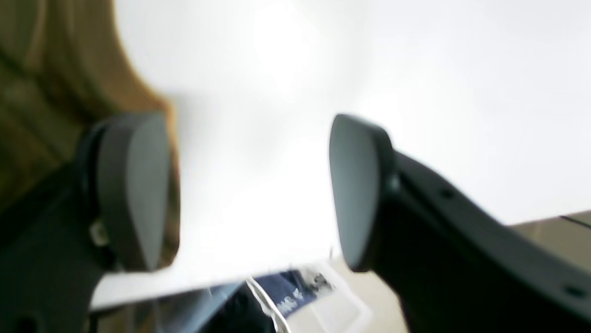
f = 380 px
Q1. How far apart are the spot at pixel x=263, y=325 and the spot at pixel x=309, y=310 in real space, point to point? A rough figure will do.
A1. Approximately 0.18 meters

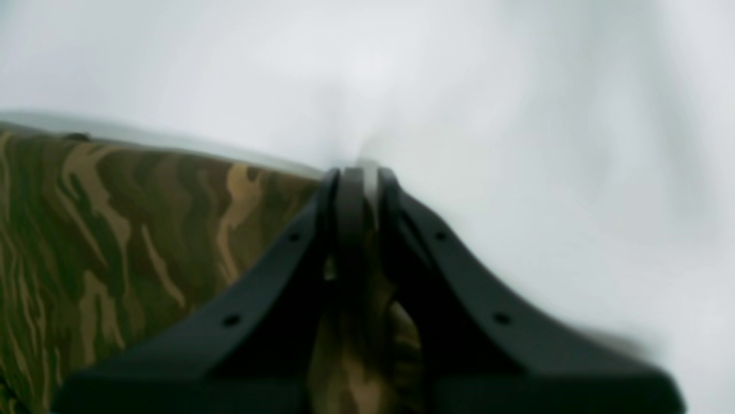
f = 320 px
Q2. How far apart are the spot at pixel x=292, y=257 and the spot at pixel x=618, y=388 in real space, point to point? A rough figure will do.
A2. Approximately 0.06 meters

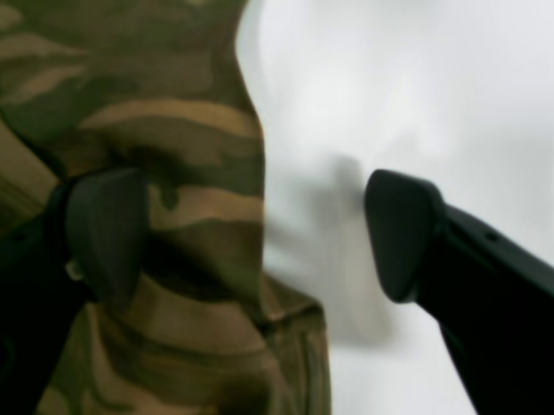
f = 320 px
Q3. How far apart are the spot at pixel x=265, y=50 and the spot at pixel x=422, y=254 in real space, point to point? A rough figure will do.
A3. Approximately 0.09 meters

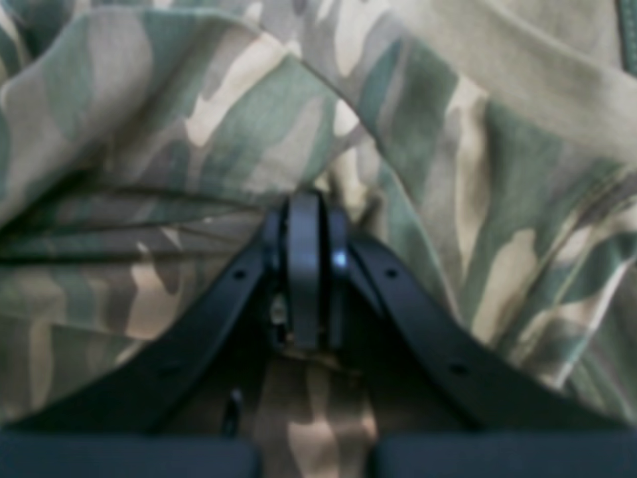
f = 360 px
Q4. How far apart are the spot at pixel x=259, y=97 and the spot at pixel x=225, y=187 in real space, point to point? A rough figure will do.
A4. Approximately 0.03 meters

